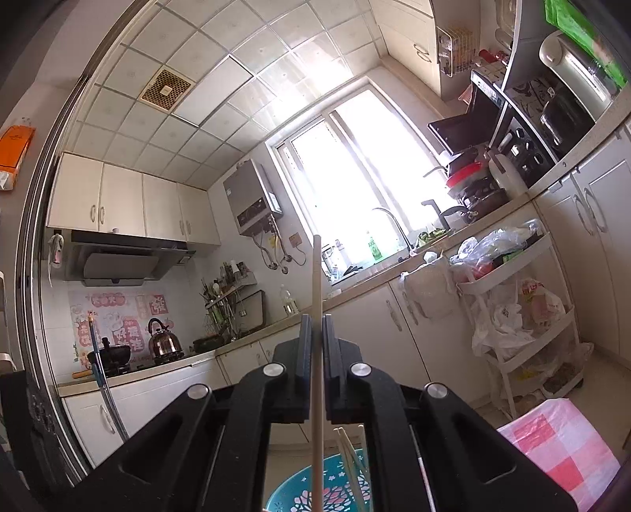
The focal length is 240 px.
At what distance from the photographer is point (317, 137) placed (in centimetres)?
188.9

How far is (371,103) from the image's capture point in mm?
1671

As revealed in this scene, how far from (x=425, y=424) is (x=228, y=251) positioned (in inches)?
83.53

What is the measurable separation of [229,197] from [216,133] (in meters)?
0.567

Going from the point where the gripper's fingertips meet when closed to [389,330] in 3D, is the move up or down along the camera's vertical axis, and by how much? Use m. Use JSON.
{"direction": "down", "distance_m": 0.242}

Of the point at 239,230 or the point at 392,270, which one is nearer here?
the point at 392,270

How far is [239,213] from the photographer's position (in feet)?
5.891

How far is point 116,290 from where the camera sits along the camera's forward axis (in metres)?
1.355

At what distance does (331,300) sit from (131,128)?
1.769 m

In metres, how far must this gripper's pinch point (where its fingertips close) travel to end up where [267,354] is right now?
1.190

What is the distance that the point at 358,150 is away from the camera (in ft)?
5.612

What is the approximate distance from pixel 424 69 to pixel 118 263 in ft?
8.041

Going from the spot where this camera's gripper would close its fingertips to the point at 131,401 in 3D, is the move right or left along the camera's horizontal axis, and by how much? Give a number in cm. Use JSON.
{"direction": "left", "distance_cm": 86.8}

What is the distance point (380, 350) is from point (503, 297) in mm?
561

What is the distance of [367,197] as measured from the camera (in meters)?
1.670

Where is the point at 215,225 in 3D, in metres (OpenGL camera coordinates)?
(-0.959, 0.361, -2.124)

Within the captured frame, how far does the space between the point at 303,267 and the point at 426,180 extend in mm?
1061

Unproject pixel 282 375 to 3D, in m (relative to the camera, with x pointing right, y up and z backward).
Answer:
(-0.012, -0.039, -0.079)

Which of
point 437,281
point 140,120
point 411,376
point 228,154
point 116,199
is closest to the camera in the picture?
point 437,281

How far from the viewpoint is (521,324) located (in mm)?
563

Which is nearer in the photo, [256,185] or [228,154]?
[256,185]

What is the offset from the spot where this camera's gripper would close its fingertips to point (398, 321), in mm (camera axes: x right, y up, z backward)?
(333, -201, -811)

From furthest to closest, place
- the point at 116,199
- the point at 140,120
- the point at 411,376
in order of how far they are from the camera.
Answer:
the point at 116,199, the point at 140,120, the point at 411,376

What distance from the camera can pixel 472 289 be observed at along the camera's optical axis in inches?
24.03

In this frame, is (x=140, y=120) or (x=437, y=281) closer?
(x=437, y=281)

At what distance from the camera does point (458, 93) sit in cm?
114.2

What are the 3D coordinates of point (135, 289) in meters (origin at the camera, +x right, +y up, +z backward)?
(-1.428, -0.204, -1.514)
